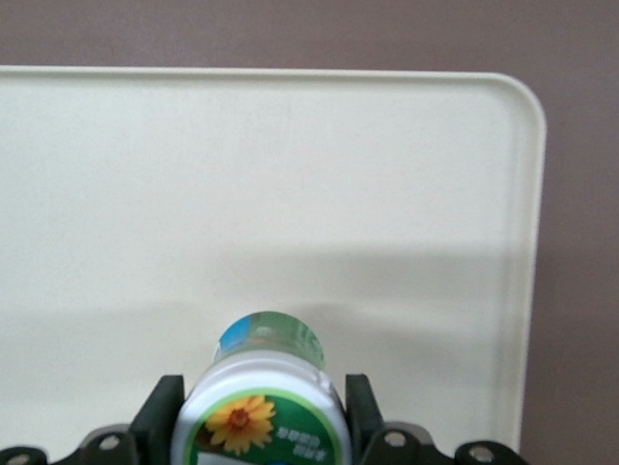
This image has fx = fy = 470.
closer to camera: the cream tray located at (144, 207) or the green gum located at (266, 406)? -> The green gum is nearer the lens.
